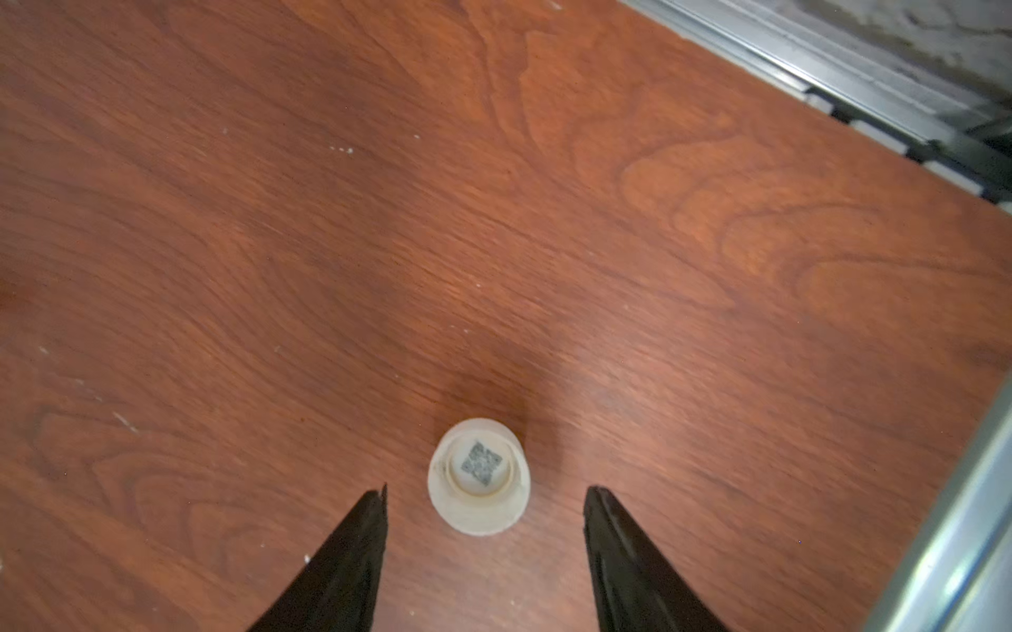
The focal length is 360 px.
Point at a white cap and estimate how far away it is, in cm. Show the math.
Pixel: (479, 475)
Endpoints: (428, 476), (529, 476)
Apparent size = 529 - 428 = 101 px
Actual size ≈ 3.0 cm
Depth = focal length × actual size / apparent size = 360 × 3.0 / 101 = 10.7 cm
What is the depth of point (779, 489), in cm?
11.5
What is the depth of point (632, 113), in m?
0.114
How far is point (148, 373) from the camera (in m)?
0.118
